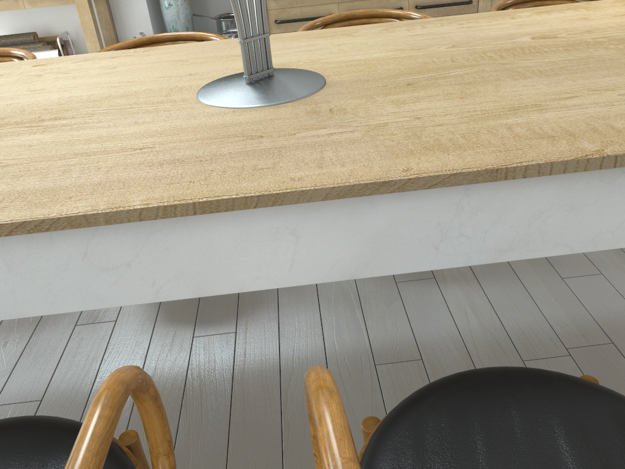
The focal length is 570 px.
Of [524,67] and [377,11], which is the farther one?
[377,11]

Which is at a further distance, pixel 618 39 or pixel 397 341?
pixel 397 341

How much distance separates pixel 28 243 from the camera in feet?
2.63

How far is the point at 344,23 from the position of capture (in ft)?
7.22

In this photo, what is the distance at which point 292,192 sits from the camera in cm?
74

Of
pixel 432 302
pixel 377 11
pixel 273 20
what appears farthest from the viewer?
pixel 273 20

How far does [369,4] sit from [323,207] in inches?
134

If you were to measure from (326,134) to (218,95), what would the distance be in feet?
1.03

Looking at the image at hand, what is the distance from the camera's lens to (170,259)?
0.83m

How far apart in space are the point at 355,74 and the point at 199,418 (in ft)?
3.06

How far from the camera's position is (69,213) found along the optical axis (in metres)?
0.74

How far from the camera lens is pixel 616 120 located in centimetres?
84

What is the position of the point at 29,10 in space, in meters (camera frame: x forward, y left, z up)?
(4.15, 2.08, 1.65)

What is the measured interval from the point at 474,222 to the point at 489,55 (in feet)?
1.80

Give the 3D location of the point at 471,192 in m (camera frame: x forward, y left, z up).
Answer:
(0.81, -0.23, 0.06)

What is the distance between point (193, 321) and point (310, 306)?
1.23 ft

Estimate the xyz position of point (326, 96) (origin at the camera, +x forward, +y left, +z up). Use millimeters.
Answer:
(1068, -26, 263)

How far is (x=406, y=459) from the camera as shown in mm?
733

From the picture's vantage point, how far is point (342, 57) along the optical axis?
4.31 ft

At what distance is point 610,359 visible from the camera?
4.93 ft

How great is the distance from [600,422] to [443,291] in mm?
1065

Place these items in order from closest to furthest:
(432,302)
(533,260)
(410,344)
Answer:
1. (410,344)
2. (432,302)
3. (533,260)

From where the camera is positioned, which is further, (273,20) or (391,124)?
(273,20)
